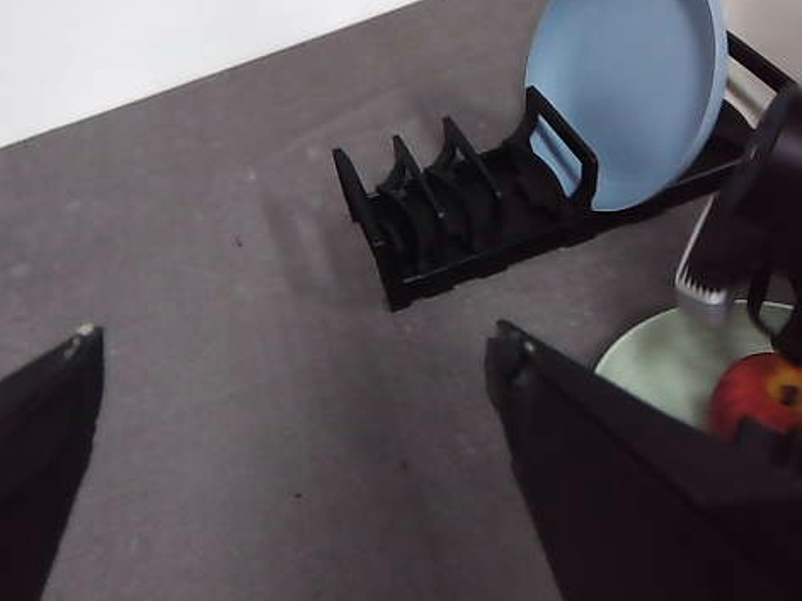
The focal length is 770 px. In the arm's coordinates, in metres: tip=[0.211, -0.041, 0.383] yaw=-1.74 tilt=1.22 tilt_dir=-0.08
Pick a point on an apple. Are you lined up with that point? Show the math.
Apple: pixel (761, 394)
Where the gripper would land, going straight down: below the picture
Offset right in the picture: about 0.193 m
Offset up in the picture: about 0.177 m
Picture right, in the arm's axes = (cos(yaw), sin(yaw)) = (cos(-1.74), sin(-1.74)) = (-0.168, -0.986)
Picture up, in the arm's axes = (-sin(yaw), cos(yaw)) = (0.986, -0.168)
Move = offset right * picture right + offset up * picture up = 0.193 * (-0.168, -0.986) + 0.177 * (0.986, -0.168) = (0.142, -0.220) m
Target = tip + move = (0.211, -0.041) + (0.142, -0.220) = (0.353, -0.261) m
Length of the move = sqrt(0.142^2 + (-0.220)^2) = 0.262 m
Lined up (within 0.02 m)? 0.262 >= 0.02, so no
